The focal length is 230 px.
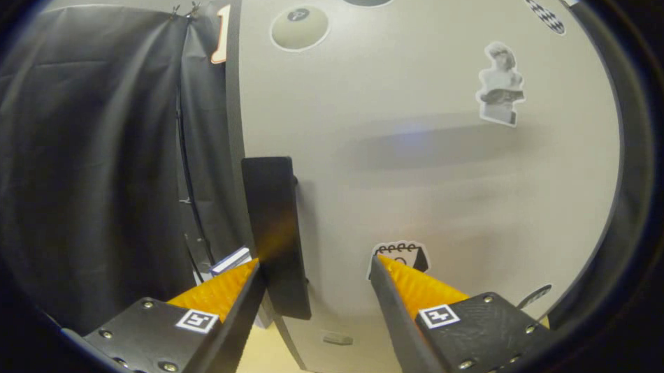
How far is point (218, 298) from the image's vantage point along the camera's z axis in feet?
0.294

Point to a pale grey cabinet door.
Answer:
(427, 142)

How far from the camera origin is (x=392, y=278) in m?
0.113

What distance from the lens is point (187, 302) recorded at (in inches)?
3.17

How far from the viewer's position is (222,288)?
0.099m

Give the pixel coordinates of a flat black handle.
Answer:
(277, 232)

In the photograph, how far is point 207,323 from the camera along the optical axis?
6.4 cm

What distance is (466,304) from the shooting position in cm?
7.3

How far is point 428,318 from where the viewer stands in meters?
0.070
